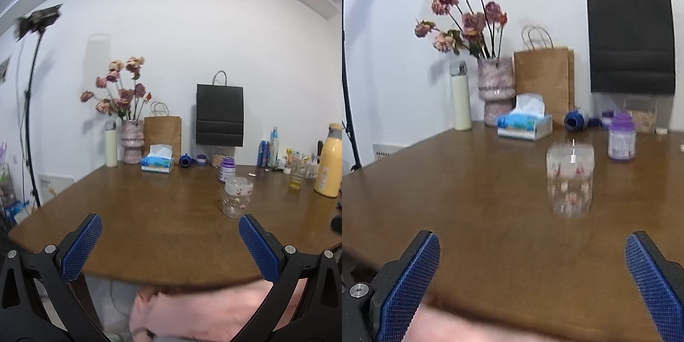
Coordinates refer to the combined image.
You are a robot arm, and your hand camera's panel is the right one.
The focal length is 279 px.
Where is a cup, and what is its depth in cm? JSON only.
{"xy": [571, 180], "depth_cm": 36.1}
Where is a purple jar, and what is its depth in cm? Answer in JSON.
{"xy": [621, 142], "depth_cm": 57.6}
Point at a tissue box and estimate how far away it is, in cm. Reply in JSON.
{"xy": [525, 123], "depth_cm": 77.2}
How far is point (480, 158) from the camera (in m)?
0.651
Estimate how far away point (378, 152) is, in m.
1.453
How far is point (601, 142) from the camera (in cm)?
72.7
